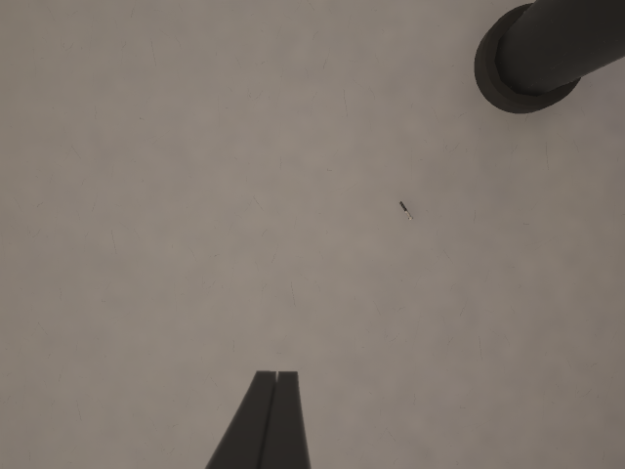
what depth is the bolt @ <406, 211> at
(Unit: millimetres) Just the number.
363

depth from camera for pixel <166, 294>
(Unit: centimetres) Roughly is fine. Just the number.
39

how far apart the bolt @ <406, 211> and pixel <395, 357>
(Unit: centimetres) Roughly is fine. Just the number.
15

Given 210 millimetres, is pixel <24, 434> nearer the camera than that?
no

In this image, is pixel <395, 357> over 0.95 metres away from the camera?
no

